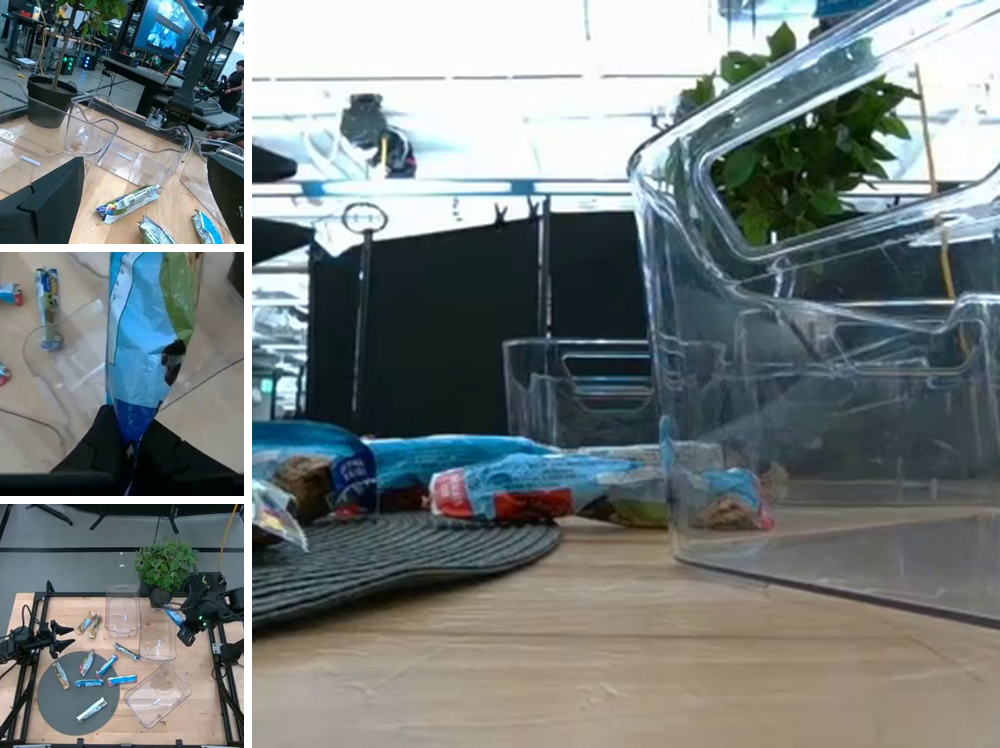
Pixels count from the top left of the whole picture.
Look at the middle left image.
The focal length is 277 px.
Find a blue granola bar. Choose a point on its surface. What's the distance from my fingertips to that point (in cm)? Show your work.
Where the fingertips would meet: at (122, 416), depth ≈ 10.9 cm
Blue granola bar: at (149, 317), depth ≈ 7.2 cm
Forward = object depth - fingertip depth = 7.2 - 10.9 = -3.7 cm
Right of the fingertips ≈ 0.4 cm
Down from the fingertips ≈ -3.2 cm
Distance = √(forward² + right² + down²) = √((-3.7)² + 0.4² + (-3.2)²) = 4.9 cm
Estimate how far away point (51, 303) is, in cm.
42.9
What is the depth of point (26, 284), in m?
0.459
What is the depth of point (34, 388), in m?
0.436
